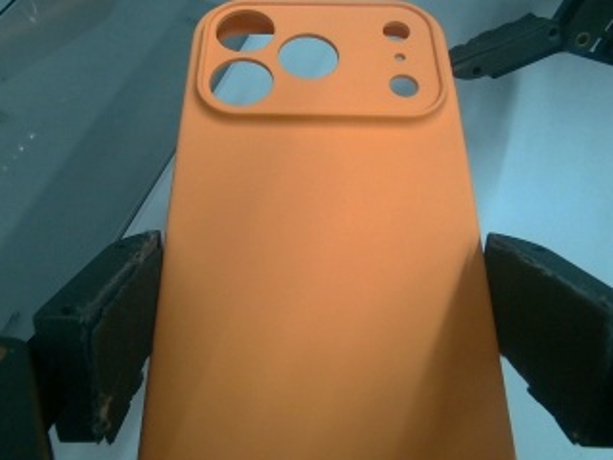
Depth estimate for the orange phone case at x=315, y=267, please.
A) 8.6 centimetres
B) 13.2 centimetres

A) 8.6 centimetres

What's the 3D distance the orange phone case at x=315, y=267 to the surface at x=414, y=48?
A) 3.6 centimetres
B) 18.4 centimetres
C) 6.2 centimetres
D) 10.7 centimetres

C) 6.2 centimetres

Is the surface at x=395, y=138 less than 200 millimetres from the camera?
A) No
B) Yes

B) Yes

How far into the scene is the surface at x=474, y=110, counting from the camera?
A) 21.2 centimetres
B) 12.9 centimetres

A) 21.2 centimetres

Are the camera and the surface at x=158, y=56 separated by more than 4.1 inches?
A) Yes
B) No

A) Yes

